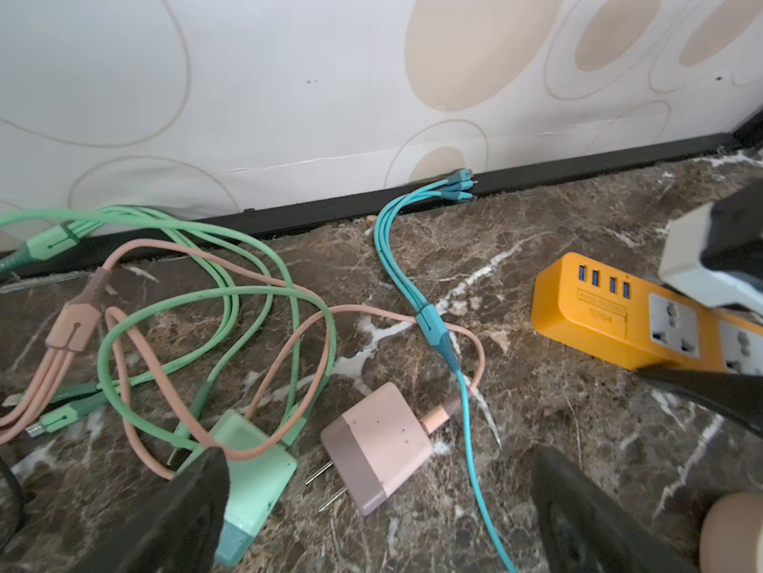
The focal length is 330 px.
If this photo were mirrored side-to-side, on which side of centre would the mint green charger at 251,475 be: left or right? right
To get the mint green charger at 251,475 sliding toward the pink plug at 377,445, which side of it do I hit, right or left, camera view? left
